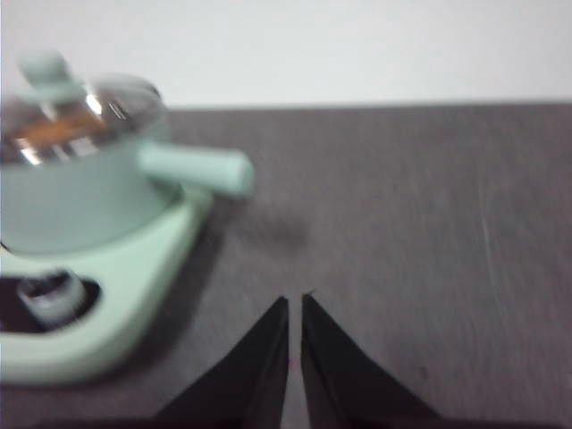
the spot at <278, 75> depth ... 28 inches.
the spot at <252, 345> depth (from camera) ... 4 inches.
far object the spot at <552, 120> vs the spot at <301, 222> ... The spot at <552, 120>.
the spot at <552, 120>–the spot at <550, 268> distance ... 14 inches.
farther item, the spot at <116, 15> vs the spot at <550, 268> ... The spot at <116, 15>.
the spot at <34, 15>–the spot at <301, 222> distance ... 25 inches.
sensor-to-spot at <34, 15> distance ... 27 inches.
